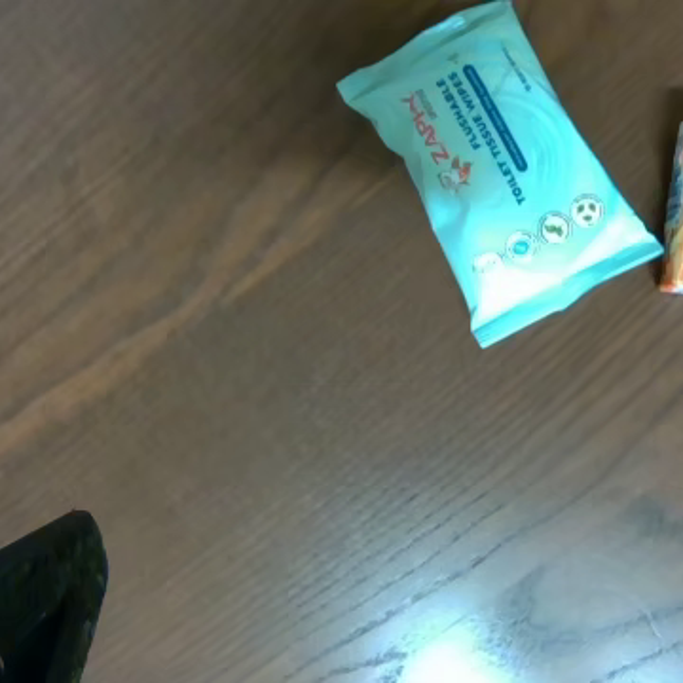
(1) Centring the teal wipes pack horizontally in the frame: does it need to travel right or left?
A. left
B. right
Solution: A. left
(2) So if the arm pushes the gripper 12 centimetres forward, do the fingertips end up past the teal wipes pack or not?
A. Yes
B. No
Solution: B. No
